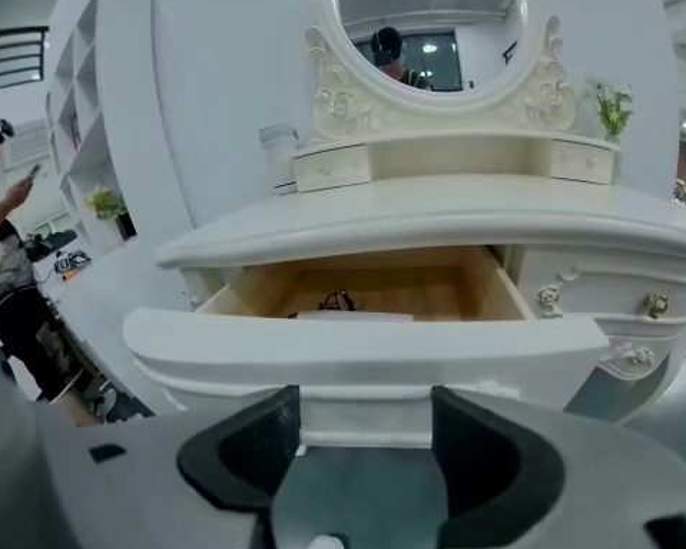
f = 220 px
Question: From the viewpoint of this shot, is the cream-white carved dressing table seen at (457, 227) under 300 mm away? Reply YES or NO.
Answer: YES

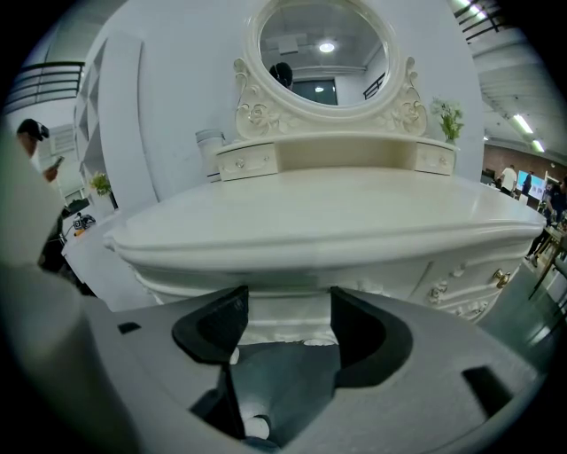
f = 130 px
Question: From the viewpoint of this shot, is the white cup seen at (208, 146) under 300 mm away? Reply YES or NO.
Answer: NO

